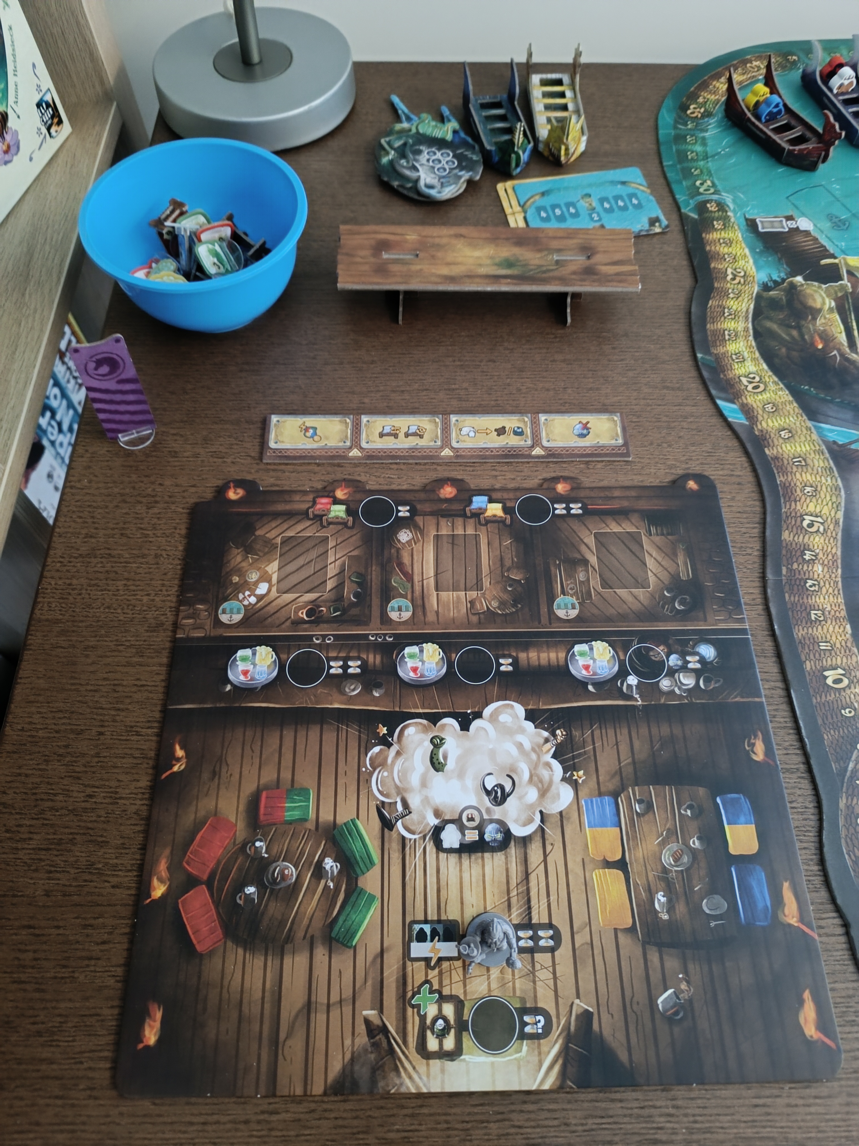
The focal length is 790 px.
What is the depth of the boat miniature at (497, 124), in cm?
54.3
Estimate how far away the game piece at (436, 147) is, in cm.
54.3
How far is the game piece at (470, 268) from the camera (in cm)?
46.8
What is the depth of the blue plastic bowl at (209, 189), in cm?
45.7
